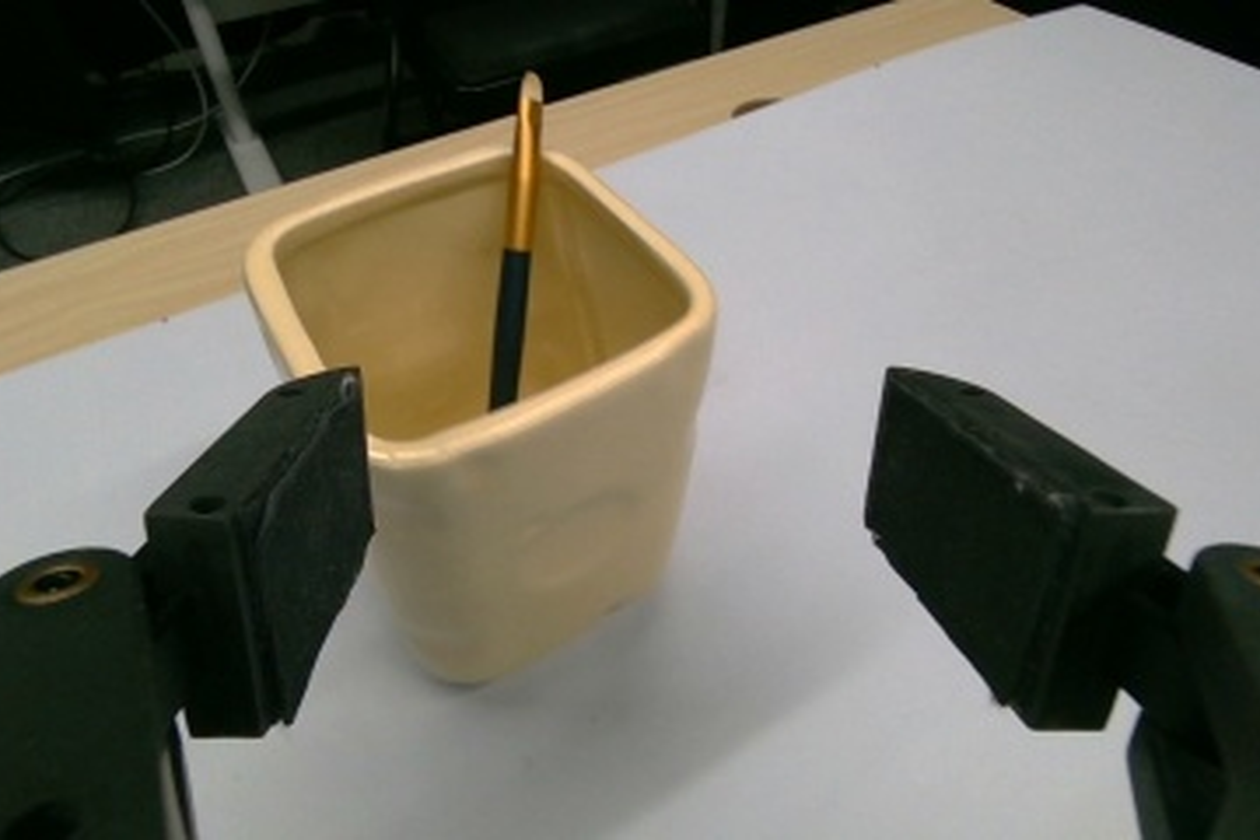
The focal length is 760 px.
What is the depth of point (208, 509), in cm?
7.3
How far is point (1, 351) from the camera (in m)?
0.33
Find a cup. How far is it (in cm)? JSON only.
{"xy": [530, 491], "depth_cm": 14.7}
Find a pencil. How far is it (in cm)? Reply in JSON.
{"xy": [509, 337], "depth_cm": 19.2}
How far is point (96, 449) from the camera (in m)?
0.27
